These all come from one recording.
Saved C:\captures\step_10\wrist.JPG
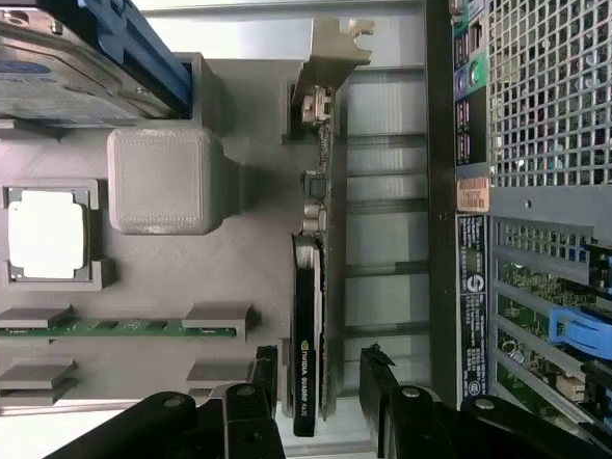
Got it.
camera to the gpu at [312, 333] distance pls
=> roughly 7 in
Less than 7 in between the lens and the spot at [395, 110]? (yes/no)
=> no
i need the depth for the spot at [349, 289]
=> roughly 10 in
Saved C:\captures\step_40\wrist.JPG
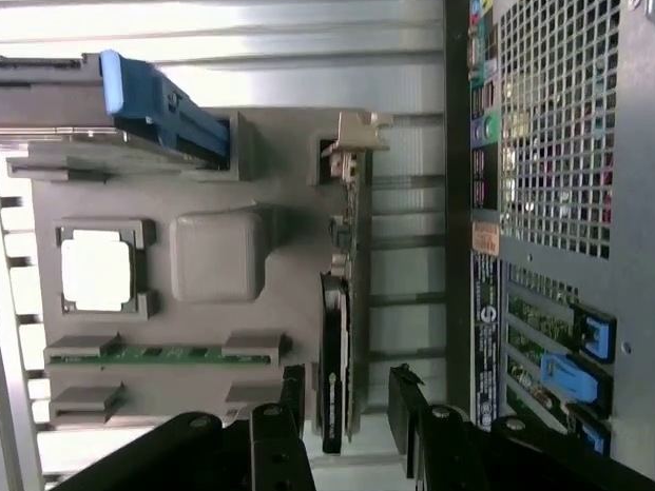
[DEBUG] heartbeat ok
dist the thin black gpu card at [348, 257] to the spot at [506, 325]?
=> roughly 5 in
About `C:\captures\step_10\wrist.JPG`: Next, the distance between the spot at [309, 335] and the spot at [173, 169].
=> roughly 4 in
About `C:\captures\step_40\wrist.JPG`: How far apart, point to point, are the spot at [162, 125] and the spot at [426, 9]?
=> roughly 8 in
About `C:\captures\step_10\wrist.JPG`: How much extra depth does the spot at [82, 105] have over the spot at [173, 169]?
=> roughly 3 in
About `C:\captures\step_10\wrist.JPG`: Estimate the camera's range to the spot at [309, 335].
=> roughly 7 in
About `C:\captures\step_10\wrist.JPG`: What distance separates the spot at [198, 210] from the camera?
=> roughly 4 in
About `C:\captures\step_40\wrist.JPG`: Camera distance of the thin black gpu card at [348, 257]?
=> roughly 8 in
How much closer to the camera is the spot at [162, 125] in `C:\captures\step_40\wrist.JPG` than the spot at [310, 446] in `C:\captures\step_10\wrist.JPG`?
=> 5 in
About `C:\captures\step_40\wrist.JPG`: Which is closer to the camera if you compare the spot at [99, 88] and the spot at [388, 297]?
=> the spot at [99, 88]
